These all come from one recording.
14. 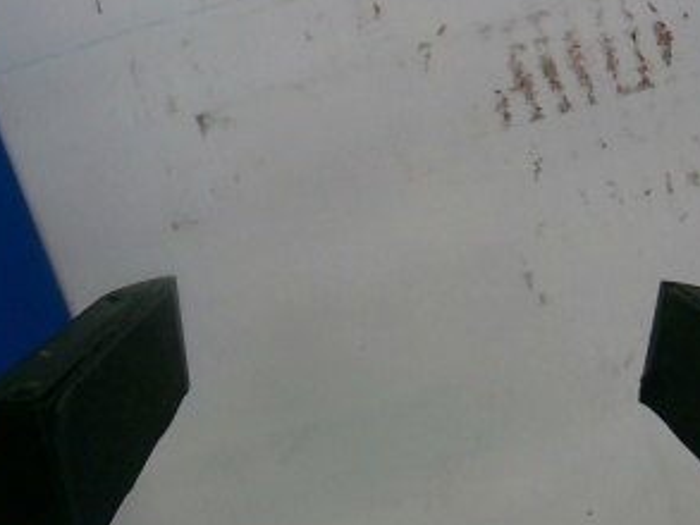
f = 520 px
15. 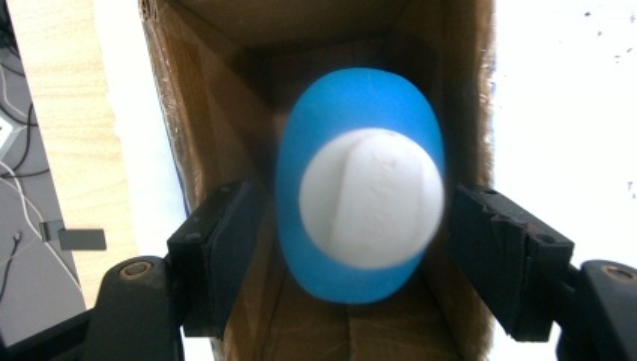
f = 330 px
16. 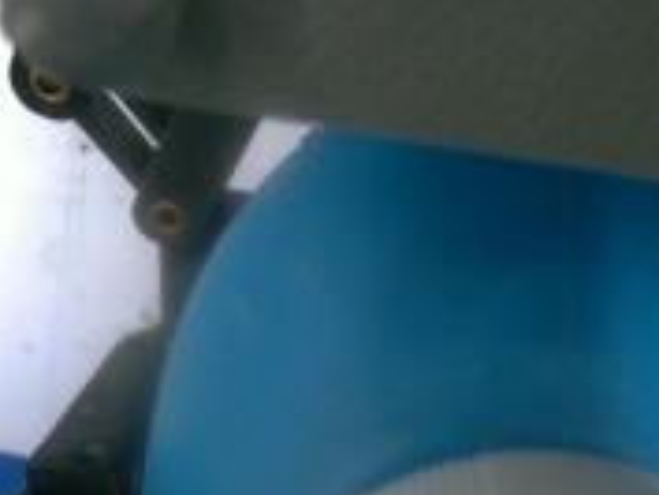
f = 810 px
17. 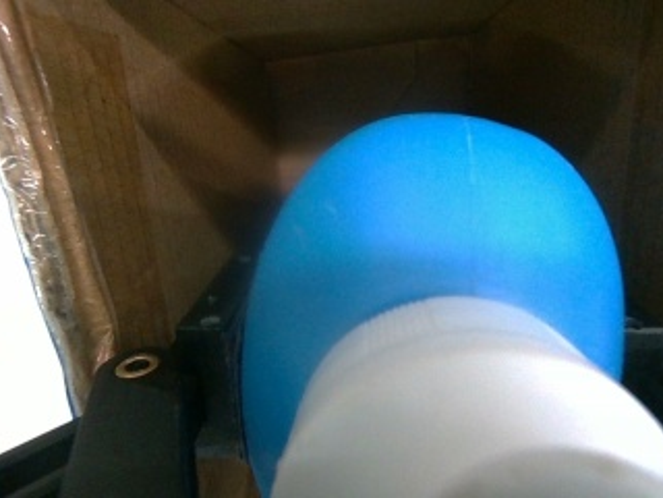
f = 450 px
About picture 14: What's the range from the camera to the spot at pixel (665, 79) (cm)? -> It's 19.9 cm away.
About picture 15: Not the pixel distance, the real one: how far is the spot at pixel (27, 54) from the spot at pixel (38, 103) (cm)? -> approx 4.1 cm
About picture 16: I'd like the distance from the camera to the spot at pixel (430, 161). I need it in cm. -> Depth: 7.2 cm.
